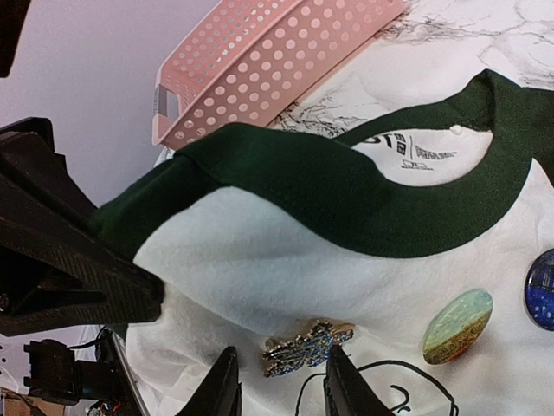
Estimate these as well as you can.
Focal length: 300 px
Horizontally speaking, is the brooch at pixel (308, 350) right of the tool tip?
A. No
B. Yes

B

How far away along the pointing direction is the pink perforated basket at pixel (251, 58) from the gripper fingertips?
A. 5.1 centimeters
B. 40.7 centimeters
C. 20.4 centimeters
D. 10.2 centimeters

C

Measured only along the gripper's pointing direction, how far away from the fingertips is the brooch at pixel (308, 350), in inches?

0.4 inches

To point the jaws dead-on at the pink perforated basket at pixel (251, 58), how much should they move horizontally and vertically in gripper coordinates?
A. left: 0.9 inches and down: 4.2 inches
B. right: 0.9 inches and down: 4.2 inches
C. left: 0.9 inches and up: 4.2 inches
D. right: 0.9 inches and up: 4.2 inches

C

